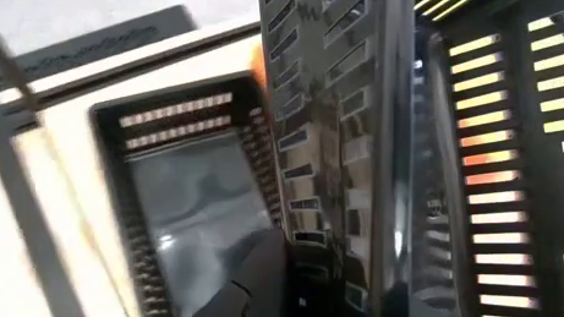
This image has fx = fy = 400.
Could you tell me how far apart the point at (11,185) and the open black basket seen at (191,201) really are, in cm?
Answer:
Straight line: 16 cm.
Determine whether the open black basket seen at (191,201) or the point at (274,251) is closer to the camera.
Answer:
Pretty sure it's the point at (274,251).
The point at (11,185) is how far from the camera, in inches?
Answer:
Somewhere near 5 in.
